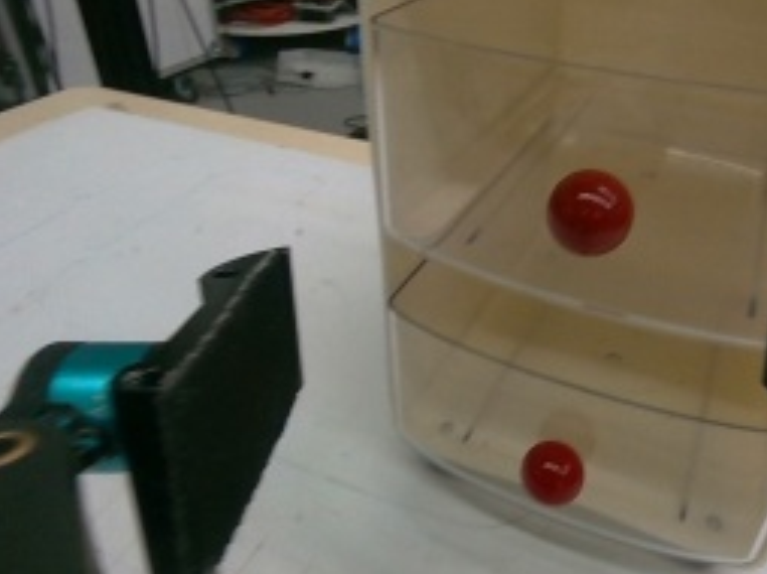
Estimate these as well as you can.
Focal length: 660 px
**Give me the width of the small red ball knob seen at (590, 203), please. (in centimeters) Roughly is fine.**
around 2 cm

